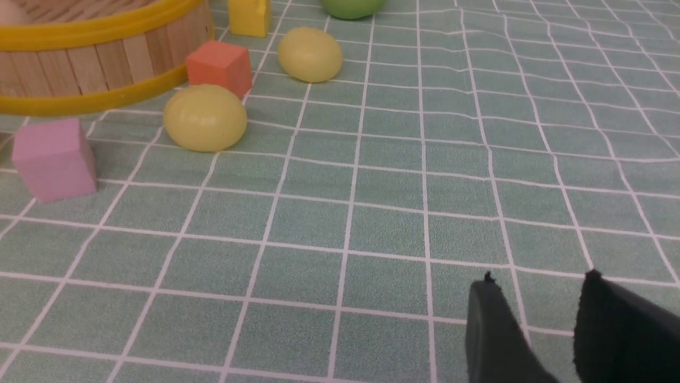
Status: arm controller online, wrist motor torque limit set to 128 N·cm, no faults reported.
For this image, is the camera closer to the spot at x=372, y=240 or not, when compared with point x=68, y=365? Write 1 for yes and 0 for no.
0
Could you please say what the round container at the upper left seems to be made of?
It seems to be made of wood or a woven wood-like material.
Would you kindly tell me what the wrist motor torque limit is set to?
128 N·cm
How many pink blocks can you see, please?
One pink block.
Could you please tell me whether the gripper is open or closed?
The gripper is open, with a gap between its two dark fingers.
